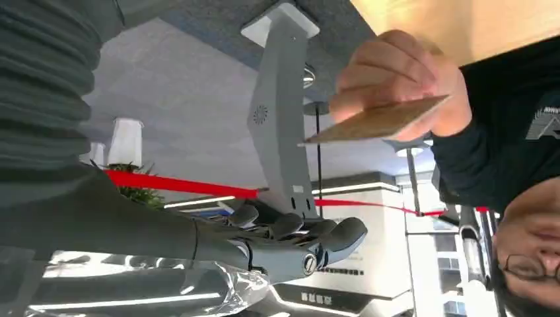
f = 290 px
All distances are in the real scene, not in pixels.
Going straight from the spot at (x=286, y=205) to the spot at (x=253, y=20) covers 1.05m.
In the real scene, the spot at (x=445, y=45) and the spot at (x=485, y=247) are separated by 1.67m, point to point.
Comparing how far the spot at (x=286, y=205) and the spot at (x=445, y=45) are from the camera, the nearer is the spot at (x=445, y=45).
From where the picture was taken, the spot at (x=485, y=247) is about 1.68m away.
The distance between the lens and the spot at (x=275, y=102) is 1.39m.
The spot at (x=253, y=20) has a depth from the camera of 1.60m.
